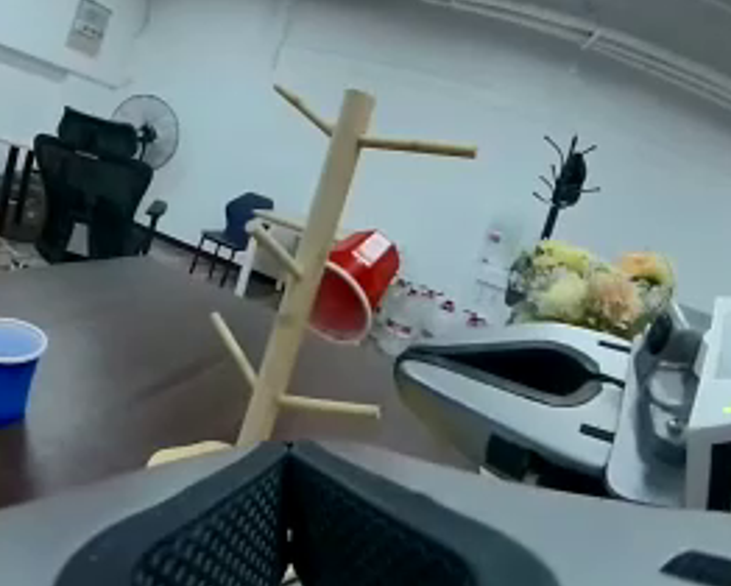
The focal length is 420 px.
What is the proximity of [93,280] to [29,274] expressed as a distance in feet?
0.379

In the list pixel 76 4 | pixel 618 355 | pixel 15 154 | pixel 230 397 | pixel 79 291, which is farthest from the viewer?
pixel 76 4

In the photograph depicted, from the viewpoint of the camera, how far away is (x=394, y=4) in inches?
126.37

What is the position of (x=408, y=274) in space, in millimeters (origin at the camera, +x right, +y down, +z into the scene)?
(359, -147, 3525)

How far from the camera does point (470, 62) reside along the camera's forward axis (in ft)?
10.506

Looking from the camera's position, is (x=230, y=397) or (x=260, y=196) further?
(x=260, y=196)

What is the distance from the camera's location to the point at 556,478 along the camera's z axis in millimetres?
146

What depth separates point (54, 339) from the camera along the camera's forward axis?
43.1cm

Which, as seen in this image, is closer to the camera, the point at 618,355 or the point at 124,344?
the point at 618,355

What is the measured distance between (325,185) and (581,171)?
94.14 inches

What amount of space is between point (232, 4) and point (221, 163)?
164.0 centimetres

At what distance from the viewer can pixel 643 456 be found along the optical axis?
0.463 feet

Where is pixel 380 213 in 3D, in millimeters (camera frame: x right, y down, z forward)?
(137, -657, 3491)

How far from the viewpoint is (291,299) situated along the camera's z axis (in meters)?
0.271

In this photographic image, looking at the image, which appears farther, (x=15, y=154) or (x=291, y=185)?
(x=291, y=185)

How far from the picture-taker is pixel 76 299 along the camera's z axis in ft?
1.803

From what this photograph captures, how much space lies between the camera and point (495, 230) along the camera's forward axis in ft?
10.909

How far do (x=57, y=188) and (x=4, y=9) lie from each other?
8.150 feet

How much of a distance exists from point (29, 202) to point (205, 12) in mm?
2546

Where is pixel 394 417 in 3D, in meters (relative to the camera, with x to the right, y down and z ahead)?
(0.044, 0.176, 0.602)

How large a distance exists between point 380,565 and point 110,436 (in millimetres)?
350

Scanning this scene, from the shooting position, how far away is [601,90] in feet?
10.088

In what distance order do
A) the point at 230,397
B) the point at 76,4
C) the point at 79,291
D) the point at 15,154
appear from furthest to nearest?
the point at 76,4, the point at 15,154, the point at 79,291, the point at 230,397
